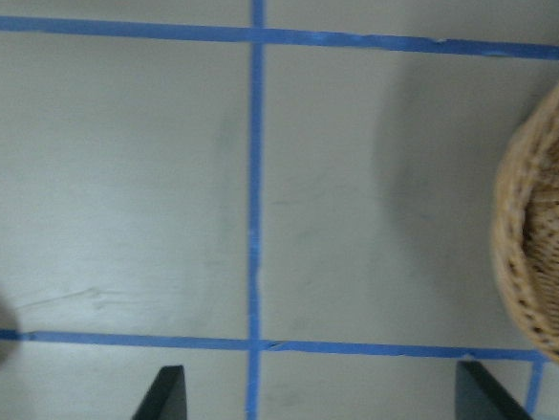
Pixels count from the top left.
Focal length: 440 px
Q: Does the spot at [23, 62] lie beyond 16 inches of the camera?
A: no
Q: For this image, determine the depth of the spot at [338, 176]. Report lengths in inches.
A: 13.1
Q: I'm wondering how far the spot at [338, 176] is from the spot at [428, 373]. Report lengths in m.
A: 0.185
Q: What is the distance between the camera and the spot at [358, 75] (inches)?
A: 12.4
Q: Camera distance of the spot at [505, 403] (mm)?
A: 115
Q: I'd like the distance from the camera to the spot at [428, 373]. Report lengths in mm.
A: 369
